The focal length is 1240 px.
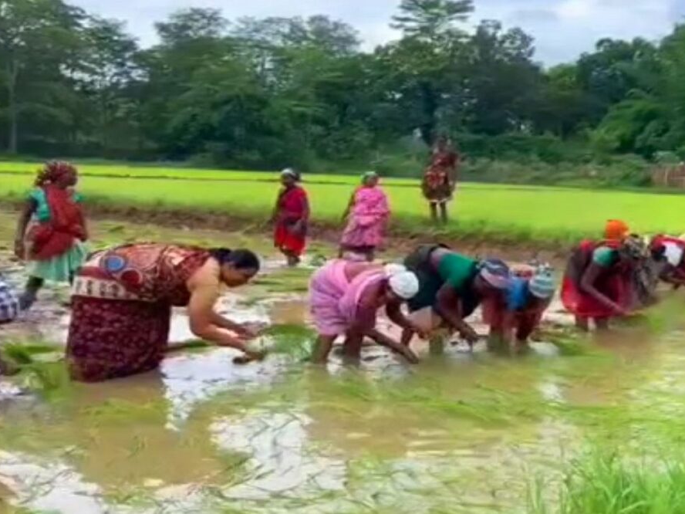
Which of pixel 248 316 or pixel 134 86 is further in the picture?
pixel 134 86

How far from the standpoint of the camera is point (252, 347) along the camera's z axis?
8.40 metres

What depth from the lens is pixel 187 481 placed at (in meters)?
5.52

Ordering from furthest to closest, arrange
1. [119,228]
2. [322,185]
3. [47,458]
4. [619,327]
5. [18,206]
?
1. [322,185]
2. [18,206]
3. [119,228]
4. [619,327]
5. [47,458]

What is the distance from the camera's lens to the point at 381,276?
7.99m

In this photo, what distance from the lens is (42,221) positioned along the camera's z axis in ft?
33.0

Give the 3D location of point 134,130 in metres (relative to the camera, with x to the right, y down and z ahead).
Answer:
(-9.31, -5.68, 55.28)

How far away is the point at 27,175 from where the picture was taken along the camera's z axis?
31.5 meters

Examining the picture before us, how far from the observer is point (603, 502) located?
13.7 feet

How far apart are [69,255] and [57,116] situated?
44.8 metres

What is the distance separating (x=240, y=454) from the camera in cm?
602

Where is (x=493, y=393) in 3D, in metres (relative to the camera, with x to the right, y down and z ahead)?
(0.92, 0.83, 7.50)

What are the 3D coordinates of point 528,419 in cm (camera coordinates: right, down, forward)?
(102, 89, 680)

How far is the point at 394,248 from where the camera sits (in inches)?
712

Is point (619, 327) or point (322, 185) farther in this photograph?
point (322, 185)

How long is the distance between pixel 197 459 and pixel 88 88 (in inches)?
2119

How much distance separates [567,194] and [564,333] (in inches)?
878

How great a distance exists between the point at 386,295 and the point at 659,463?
2.98 metres

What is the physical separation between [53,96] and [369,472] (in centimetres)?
5077

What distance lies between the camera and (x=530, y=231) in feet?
57.6

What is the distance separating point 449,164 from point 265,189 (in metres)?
9.32

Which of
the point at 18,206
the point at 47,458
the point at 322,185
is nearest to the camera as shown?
the point at 47,458

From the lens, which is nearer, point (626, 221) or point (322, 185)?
point (626, 221)
